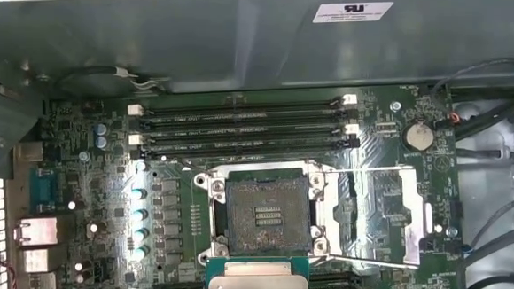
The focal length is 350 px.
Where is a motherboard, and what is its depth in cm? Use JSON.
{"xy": [338, 177], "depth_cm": 25.6}
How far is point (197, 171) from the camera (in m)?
0.254
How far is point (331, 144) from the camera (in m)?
0.254
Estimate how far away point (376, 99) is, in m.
0.260
